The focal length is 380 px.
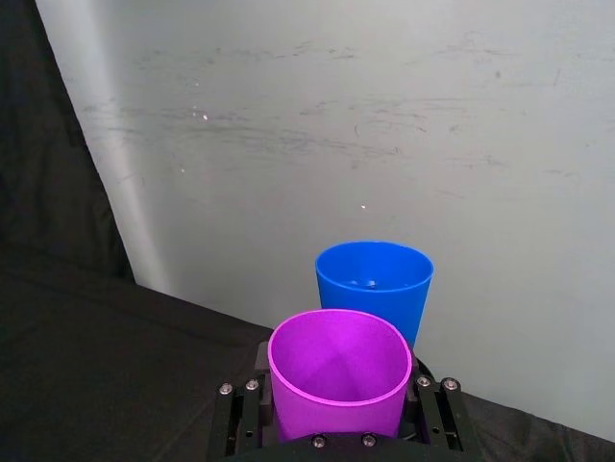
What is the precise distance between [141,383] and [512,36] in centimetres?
57.4

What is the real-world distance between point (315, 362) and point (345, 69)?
1.672 ft

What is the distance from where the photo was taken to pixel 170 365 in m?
0.385

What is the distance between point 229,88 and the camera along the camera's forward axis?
674 millimetres

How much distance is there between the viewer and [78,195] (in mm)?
800

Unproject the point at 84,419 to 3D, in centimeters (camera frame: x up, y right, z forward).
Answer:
(-16.6, -19.8, 33.2)

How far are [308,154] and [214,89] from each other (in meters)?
0.216

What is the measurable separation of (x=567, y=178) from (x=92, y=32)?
0.892m

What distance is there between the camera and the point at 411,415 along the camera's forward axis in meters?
0.140

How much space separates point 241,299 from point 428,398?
2.639ft

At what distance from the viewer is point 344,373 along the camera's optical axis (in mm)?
162

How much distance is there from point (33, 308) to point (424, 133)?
0.585 m

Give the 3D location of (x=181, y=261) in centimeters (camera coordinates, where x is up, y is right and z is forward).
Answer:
(-7.5, -31.7, 95.3)

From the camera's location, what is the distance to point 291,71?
60.9 cm

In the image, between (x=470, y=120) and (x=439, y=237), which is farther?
(x=439, y=237)

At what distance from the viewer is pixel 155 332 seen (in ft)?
1.416

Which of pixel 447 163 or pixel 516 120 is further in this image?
pixel 447 163

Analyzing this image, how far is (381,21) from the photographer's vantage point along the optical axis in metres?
0.521

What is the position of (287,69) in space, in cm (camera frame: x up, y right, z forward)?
(26.2, -3.1, 61.1)

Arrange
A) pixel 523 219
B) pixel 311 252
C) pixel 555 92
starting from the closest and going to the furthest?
pixel 555 92 < pixel 523 219 < pixel 311 252

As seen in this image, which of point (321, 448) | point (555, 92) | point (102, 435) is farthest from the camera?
point (555, 92)

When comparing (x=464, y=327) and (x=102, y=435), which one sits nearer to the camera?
(x=102, y=435)

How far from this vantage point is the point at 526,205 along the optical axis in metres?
0.530
